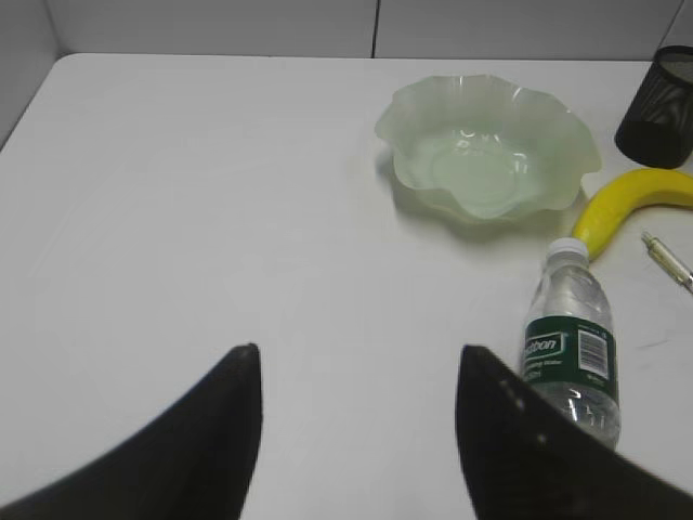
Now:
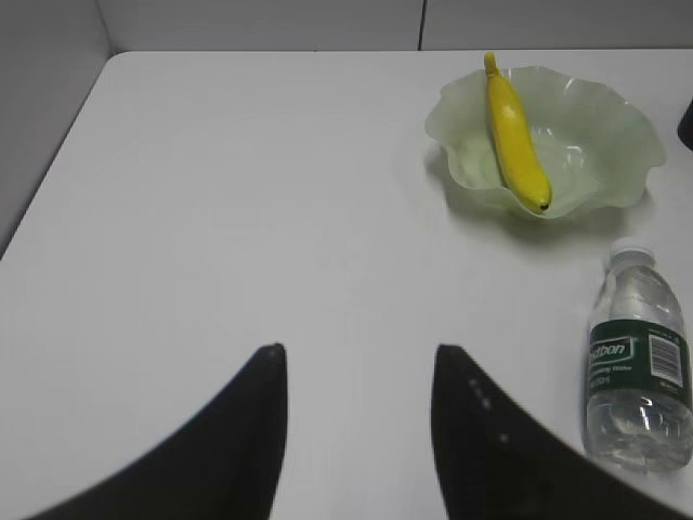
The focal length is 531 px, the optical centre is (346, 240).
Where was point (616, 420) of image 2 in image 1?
hidden
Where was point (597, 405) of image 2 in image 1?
hidden
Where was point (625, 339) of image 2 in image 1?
[556, 335]
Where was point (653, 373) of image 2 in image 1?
[581, 366]
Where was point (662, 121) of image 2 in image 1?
[599, 129]
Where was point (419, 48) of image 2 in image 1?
[372, 55]
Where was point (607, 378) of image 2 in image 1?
[539, 372]
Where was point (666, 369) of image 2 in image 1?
[593, 363]
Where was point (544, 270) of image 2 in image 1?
[486, 270]
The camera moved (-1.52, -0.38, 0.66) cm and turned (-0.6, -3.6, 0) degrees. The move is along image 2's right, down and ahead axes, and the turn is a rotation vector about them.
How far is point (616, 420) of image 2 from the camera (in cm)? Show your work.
Match in image 1: hidden, so can't triangulate
Estimated depth: about 31.8 cm
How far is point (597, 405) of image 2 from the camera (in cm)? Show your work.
Match in image 1: hidden, so can't triangulate
Estimated depth: about 33.1 cm
